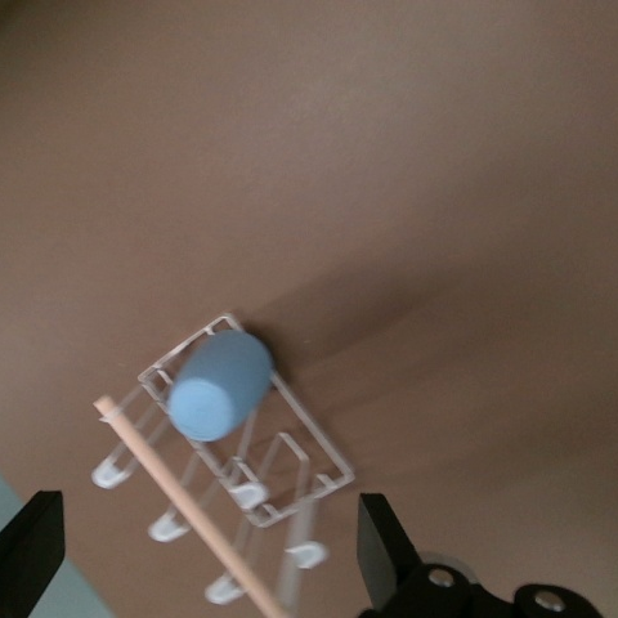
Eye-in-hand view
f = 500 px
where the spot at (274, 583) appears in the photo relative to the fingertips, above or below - below
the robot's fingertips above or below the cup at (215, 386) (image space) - below
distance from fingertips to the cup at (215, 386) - 22.0 centimeters
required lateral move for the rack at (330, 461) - right
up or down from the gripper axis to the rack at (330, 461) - down
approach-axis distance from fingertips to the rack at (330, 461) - 37.7 centimeters
